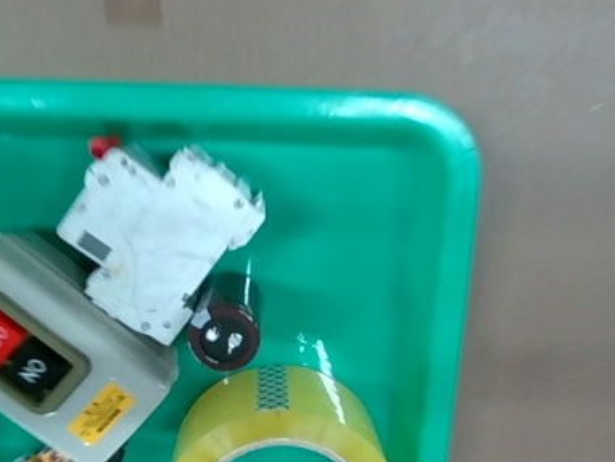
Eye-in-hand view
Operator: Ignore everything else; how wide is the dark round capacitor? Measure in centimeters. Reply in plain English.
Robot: I'd put it at 2.7 centimetres.
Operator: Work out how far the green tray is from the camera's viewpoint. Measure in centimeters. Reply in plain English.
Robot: 30.2 centimetres from the camera.
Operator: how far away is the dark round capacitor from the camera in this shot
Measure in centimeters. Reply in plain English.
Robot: I'd estimate 25.7 centimetres.
